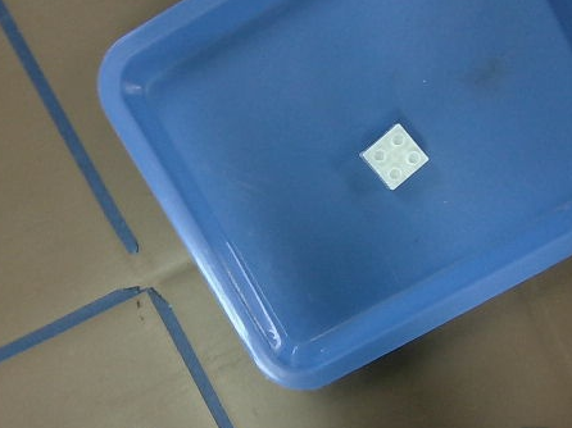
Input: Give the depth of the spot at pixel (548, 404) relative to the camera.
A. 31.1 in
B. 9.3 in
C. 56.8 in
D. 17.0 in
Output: D
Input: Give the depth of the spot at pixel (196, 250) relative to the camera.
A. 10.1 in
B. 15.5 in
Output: B
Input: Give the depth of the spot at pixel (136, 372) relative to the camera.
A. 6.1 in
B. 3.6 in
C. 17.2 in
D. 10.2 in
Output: C
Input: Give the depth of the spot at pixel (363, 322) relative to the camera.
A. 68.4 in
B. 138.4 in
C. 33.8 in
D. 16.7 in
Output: D
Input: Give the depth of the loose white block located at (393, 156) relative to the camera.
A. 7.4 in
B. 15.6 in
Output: B
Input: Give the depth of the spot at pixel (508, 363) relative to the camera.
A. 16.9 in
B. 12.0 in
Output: A
